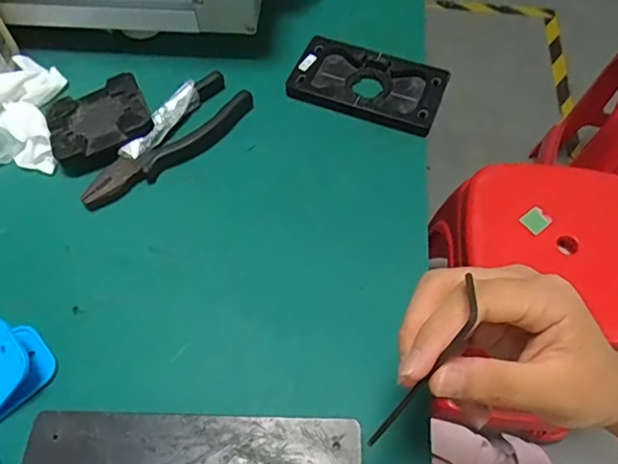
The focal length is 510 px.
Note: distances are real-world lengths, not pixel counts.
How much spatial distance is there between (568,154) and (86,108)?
132.2cm

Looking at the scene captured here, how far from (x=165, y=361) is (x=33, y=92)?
0.28m

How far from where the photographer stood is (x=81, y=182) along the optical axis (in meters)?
0.41

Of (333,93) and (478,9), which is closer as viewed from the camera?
(333,93)

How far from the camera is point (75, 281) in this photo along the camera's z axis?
36.8 cm

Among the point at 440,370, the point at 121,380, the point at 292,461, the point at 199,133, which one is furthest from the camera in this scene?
the point at 199,133

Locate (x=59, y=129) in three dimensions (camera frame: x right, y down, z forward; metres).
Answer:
(-0.200, -0.082, 0.413)

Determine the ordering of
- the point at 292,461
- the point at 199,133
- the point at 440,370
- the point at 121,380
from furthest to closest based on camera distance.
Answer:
the point at 199,133 → the point at 121,380 → the point at 292,461 → the point at 440,370

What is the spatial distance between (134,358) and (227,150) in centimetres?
18.2

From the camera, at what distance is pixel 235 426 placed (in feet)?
0.97

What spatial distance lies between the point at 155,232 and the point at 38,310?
9.5 centimetres

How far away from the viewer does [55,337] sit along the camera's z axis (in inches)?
13.58

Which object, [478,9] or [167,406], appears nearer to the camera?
[167,406]

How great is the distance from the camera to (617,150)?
3.451 feet

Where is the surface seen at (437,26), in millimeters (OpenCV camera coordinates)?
(387, -619, 1552)

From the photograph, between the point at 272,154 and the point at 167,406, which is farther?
the point at 272,154

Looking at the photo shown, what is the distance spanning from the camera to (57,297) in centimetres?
36.1

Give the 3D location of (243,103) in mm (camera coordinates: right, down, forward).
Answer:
(-55, -109, 436)

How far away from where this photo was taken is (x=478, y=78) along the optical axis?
143.6 centimetres

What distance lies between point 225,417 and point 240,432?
1.3 cm

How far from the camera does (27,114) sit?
1.413 feet

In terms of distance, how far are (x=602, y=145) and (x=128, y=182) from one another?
1.04 meters

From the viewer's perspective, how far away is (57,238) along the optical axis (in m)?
0.39
